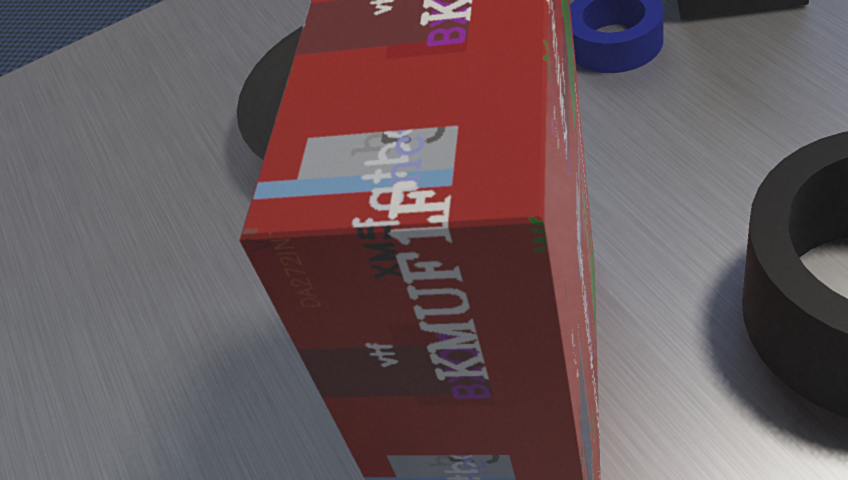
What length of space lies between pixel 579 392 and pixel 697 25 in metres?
0.313

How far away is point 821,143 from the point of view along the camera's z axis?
35.1 cm

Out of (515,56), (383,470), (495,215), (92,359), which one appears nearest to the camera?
(495,215)

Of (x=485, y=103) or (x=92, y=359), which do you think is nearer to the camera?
(x=485, y=103)

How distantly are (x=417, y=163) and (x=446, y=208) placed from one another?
1.4 cm

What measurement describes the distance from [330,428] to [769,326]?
0.171 m

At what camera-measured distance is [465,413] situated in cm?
20.9

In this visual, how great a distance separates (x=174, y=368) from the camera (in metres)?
0.404

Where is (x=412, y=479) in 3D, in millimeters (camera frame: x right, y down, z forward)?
(-3, 61, 237)

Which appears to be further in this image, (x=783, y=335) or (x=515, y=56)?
(x=783, y=335)

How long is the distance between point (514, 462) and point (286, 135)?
9.8cm

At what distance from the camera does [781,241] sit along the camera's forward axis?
0.325 m

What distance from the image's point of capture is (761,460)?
1.064 ft

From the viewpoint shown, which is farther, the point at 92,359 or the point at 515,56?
the point at 92,359

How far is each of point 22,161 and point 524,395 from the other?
41.7 centimetres

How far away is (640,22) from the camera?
46.7 centimetres

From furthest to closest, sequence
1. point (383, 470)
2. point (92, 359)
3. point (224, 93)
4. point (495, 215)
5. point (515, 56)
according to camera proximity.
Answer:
1. point (224, 93)
2. point (92, 359)
3. point (383, 470)
4. point (515, 56)
5. point (495, 215)

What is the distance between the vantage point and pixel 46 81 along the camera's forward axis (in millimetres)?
575

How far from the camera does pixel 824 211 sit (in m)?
0.363

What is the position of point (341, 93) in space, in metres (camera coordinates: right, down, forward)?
(-0.017, -0.030, 0.192)

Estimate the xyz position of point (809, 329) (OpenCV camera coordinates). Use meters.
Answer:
(0.129, 0.030, 0.309)

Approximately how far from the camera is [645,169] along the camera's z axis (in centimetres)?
42.6

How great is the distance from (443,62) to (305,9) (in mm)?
401
